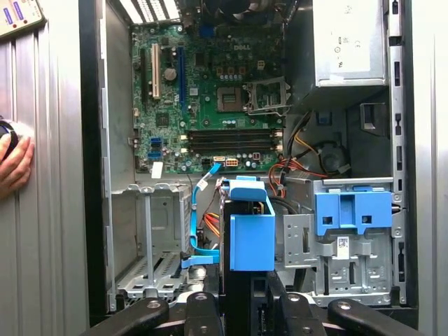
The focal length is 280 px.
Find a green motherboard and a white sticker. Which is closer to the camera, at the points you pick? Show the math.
Green motherboard: at (199, 117), depth ≈ 44.9 cm
White sticker: at (343, 241), depth ≈ 30.4 cm
Comparison: 30.4 < 44.9
Closer to the camera: white sticker
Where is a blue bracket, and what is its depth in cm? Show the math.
Location: (362, 209)
Edges: (316, 212), (390, 209)
Size in the image = sqrt((390 - 316)^2 + (212 - 209)^2) = 74 px
Real size ≈ 8.1 cm
Distance = focal length * real size / size in the image = 280 * 8.1 / 74 = 30.6 cm
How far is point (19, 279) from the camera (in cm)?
47.5
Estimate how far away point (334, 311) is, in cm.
10.1
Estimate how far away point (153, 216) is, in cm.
46.6
